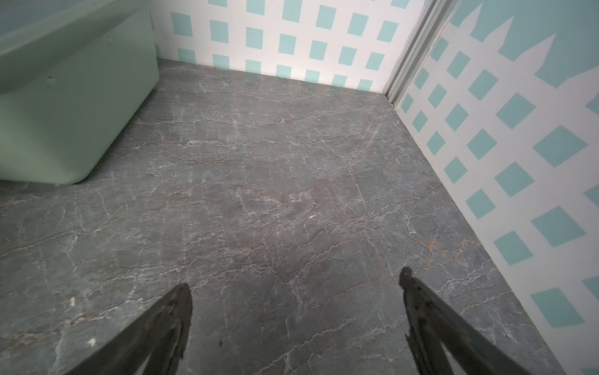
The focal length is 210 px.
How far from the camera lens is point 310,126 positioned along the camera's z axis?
31.7cm

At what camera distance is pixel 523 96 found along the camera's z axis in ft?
0.818

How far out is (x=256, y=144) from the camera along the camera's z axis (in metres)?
0.265

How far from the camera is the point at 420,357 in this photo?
84mm

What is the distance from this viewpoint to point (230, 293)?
15.9 cm

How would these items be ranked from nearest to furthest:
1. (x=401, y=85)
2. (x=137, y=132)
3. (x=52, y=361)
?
1. (x=52, y=361)
2. (x=137, y=132)
3. (x=401, y=85)

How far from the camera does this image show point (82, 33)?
149 mm

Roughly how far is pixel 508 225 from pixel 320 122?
266 mm

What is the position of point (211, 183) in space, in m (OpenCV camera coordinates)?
(-0.086, 0.000, 0.216)

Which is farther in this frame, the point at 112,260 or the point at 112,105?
the point at 112,105

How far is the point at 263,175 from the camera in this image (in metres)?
0.236

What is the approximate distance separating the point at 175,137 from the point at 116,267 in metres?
0.139

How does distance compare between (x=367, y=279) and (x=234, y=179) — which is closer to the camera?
(x=367, y=279)

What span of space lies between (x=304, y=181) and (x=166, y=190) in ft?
0.461

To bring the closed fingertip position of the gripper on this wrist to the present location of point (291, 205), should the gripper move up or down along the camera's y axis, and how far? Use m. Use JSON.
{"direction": "up", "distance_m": 0.030}

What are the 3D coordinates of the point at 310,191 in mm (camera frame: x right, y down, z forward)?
(17, 8, 237)

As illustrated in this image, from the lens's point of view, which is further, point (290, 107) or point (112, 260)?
point (290, 107)

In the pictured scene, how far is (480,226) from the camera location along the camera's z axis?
0.897 feet

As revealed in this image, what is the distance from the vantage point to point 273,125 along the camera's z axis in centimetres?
29.8

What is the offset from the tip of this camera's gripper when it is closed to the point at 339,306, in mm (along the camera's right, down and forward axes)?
(35, 41, 74)

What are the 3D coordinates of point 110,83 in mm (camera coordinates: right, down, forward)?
(-170, -86, 193)

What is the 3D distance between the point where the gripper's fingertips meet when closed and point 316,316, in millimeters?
81

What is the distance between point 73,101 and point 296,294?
217 millimetres

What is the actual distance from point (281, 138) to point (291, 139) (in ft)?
0.045

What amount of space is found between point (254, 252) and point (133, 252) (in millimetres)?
93

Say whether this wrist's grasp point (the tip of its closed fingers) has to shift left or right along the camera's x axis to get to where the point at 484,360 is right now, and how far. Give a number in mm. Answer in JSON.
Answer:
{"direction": "right", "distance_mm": 44}

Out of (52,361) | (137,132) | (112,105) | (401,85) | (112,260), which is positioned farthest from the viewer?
(401,85)
